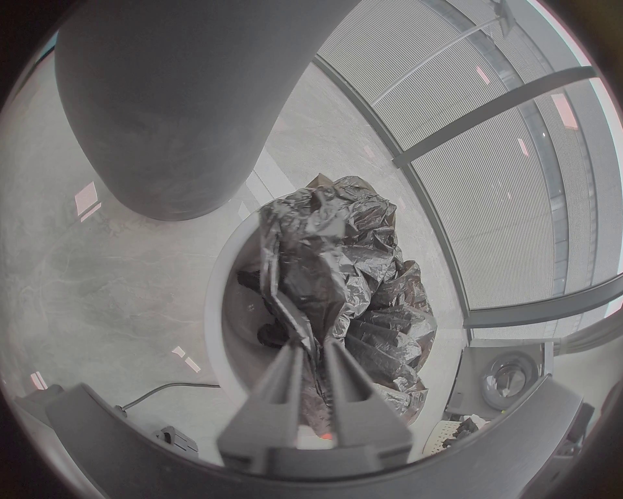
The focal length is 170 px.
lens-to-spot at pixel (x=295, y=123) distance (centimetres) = 50.4
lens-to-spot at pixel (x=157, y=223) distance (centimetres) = 24.6
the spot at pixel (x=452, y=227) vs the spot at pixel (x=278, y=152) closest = spot at pixel (x=278, y=152)
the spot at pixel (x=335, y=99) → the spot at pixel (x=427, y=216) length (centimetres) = 89.2
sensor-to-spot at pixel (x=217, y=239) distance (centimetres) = 30.5
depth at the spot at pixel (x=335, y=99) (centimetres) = 71.7
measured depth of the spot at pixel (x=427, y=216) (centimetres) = 93.6
